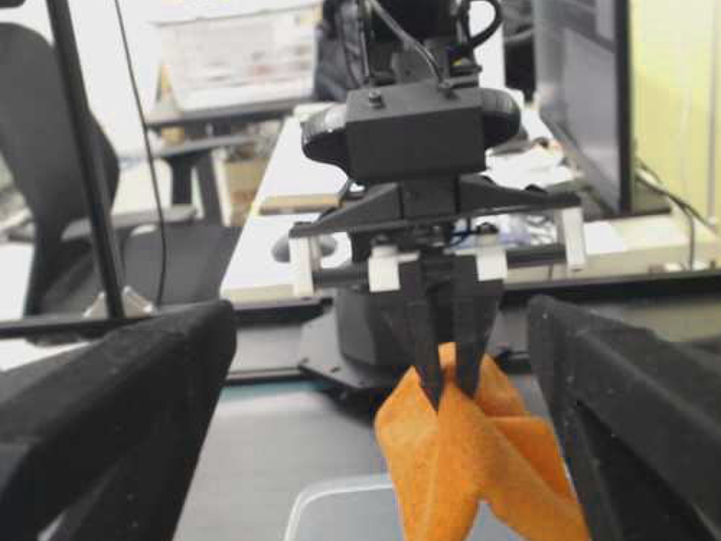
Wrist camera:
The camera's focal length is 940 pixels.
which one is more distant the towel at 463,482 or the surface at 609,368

The towel at 463,482 is farther.

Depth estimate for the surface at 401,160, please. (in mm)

429 millimetres from the camera.

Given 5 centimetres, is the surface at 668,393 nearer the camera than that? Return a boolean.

false

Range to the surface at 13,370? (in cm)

11.0 centimetres from the camera.

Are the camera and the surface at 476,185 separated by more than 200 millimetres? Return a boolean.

true

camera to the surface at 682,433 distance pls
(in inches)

4.1 inches or so.

